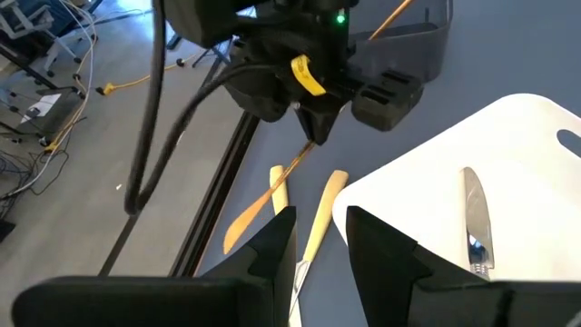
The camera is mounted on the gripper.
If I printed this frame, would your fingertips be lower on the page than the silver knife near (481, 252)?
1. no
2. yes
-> 1
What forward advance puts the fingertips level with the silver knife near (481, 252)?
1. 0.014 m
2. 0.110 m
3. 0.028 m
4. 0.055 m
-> 2
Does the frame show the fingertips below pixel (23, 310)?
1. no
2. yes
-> 1
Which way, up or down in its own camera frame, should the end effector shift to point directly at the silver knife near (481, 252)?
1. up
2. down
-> 2
